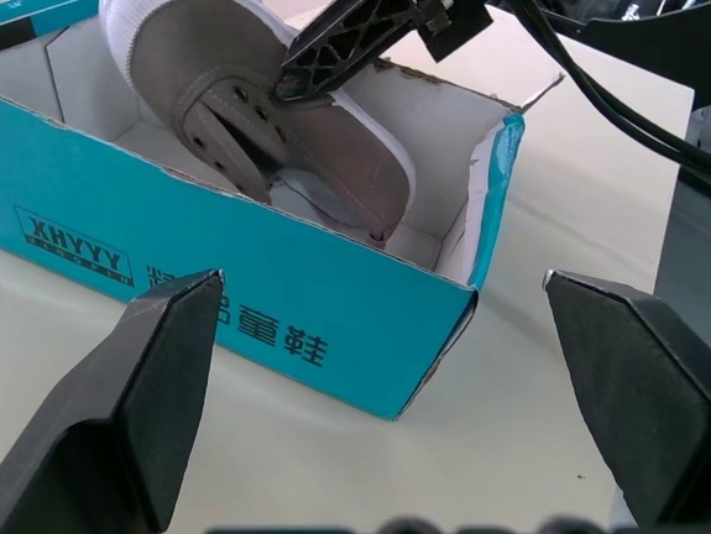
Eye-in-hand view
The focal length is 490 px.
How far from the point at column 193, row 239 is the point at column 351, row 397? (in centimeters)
They're about 8.6 cm apart.

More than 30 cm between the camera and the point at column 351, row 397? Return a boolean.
false

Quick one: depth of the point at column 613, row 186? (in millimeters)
Close to 381 mm.

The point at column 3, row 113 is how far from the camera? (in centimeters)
15.6 cm or so.

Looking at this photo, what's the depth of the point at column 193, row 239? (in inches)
Close to 6.5 in.

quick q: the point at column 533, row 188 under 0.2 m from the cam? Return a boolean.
false

